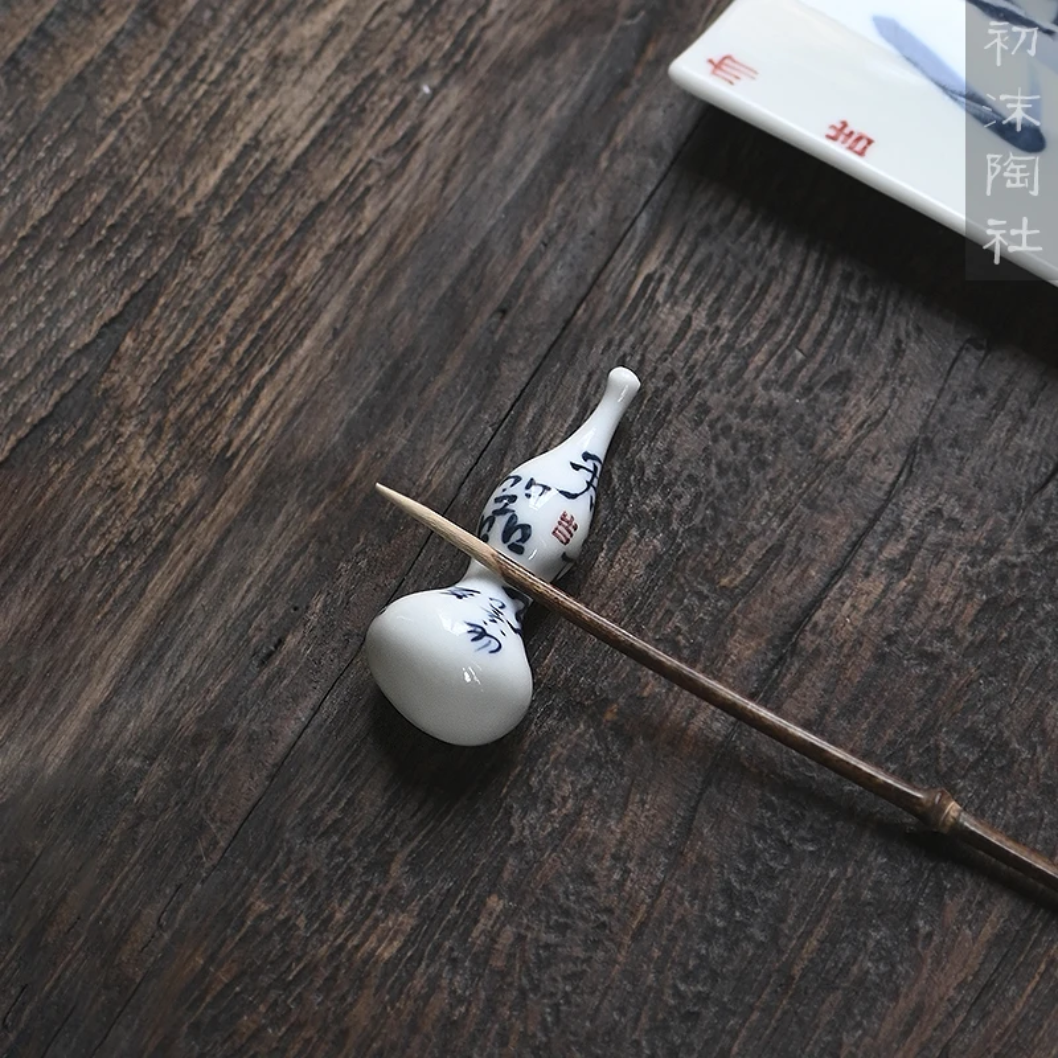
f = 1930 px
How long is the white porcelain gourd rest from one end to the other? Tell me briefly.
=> Roughly 2.4 inches at its longest.
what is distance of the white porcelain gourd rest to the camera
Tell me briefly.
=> The camera is 11.0 inches from the white porcelain gourd rest.
